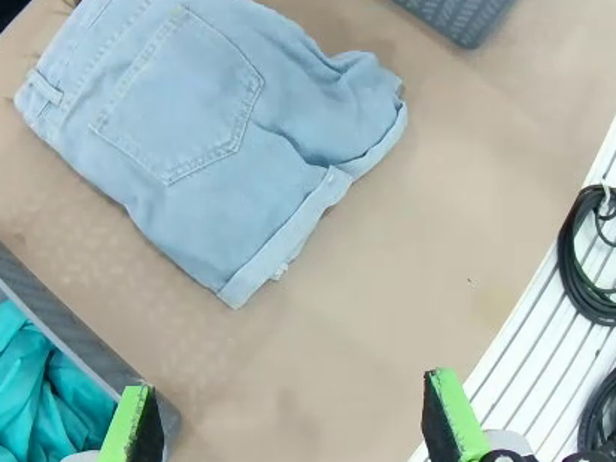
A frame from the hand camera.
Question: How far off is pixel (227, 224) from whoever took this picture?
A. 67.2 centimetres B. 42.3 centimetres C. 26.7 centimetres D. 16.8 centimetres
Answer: B

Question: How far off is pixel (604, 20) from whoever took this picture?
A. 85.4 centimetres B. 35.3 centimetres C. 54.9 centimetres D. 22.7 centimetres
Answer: C

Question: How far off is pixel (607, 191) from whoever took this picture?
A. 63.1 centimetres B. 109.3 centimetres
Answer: A

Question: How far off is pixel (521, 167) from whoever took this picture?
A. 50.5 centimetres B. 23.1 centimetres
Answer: A

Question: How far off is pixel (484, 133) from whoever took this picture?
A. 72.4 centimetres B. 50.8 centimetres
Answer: B

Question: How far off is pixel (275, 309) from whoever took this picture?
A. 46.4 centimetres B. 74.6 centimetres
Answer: A

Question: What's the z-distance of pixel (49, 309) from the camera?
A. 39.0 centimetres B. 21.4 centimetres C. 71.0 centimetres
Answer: A

